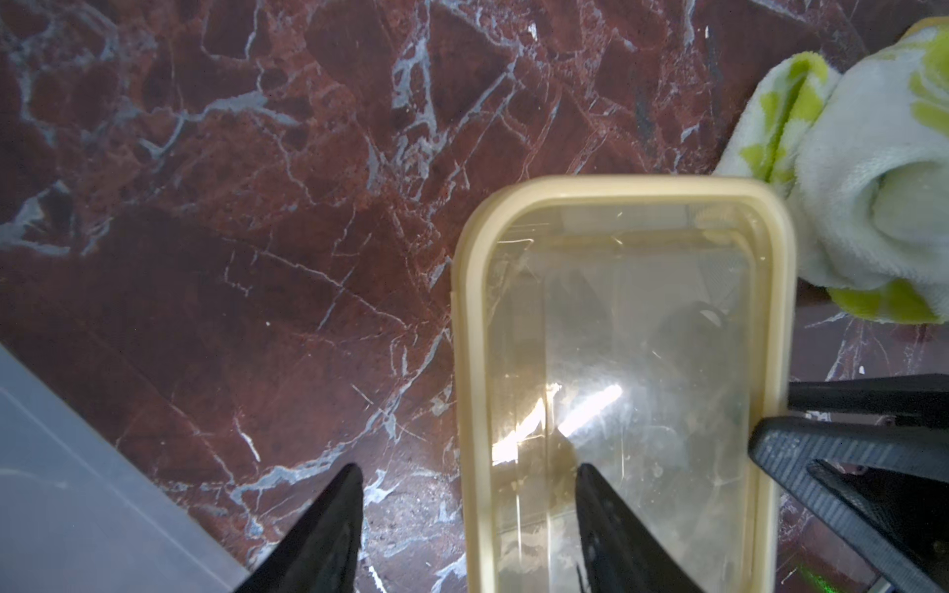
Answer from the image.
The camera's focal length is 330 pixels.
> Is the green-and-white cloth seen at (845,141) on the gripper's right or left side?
right
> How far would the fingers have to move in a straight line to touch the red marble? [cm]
13.4
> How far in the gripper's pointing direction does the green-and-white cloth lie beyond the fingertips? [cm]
10.1
